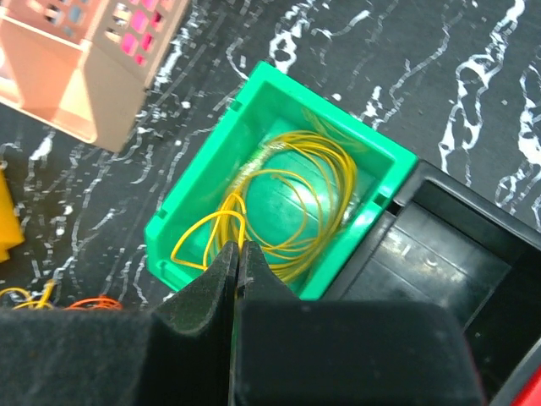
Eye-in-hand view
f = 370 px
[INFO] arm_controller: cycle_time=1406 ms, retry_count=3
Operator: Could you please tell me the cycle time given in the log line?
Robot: 1406 ms
Operator: In this image, which is closer: the green bin at (206, 150) or point (71, 145)?
Robot: the green bin at (206, 150)
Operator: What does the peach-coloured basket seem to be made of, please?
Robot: It seems to be plastic.
Operator: Which is the more faraway one, point (313, 284) or point (441, 268)?
Robot: point (441, 268)
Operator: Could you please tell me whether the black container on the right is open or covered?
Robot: The black container is open at the top.
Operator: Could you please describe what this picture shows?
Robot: A dark gripper reaches over a green bin holding a coil of yellow cable, with a black container and a peach-coloured basket nearby on a dark marbled surface.
